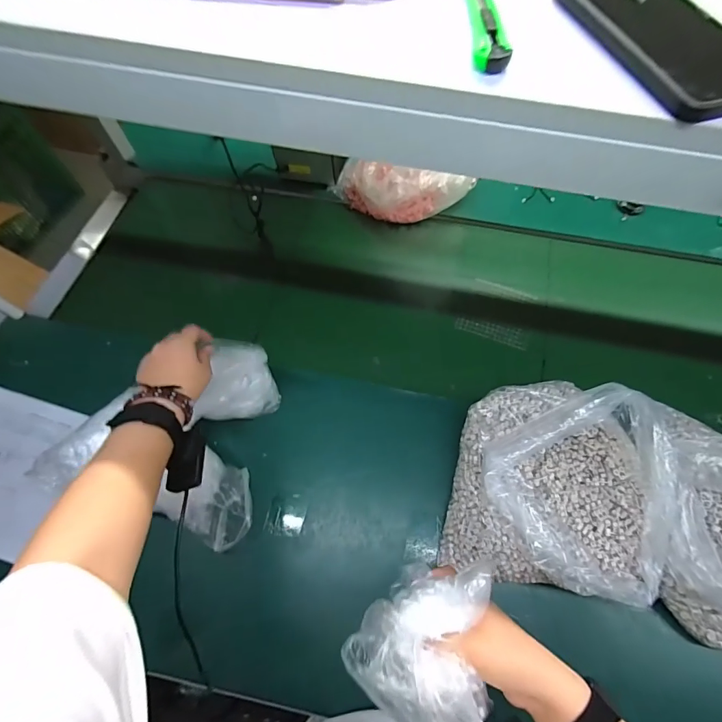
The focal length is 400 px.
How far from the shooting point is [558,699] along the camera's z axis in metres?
0.261

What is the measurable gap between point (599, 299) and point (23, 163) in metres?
2.241

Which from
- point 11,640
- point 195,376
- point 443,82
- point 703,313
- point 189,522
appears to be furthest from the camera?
point 703,313

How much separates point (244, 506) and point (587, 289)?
1310 mm

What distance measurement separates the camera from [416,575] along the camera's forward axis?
344 millimetres

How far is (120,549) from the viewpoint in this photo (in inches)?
11.76

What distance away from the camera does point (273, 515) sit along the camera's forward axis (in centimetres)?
57.0

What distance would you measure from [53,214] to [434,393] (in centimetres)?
200.2

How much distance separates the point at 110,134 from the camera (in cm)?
89.0

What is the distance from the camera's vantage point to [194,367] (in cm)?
46.1

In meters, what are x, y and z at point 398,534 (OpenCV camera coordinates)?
(0.057, 0.250, 0.548)

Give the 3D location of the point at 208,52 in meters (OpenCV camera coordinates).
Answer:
(-0.107, -0.220, 0.310)

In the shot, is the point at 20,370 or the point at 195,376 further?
the point at 20,370

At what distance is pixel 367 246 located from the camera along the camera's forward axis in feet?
2.807

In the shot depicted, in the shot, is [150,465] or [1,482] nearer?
[150,465]

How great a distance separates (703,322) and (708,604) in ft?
3.569

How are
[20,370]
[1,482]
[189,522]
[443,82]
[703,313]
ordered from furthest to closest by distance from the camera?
[703,313], [20,370], [1,482], [189,522], [443,82]

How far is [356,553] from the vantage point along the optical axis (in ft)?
1.769

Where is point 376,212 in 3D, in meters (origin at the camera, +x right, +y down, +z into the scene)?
(0.037, -0.298, 0.827)

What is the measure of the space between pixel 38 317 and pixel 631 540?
1.010m

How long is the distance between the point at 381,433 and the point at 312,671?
0.321m

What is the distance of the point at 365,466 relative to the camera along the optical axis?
0.599m

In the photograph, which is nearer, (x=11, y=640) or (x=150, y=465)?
(x=11, y=640)
